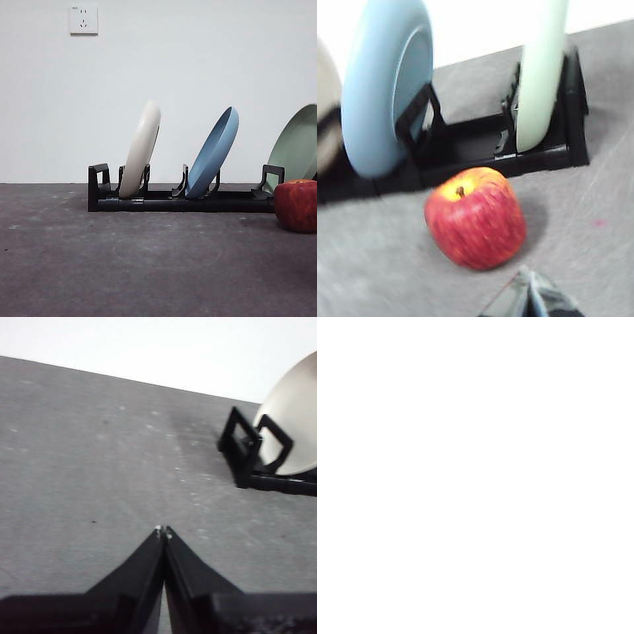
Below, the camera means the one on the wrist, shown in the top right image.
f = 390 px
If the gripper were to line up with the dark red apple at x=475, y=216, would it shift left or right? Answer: Left.
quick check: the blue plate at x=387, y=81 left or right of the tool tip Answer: Should be left.
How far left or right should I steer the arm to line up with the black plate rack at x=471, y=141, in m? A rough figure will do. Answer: For the black plate rack at x=471, y=141: 0.07 m to the left.
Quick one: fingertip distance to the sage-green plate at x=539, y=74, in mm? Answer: 214 mm from the fingertips.
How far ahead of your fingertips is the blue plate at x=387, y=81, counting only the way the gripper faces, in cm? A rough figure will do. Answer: 24 cm.
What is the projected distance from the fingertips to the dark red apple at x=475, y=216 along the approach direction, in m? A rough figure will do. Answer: About 0.13 m along the axis.
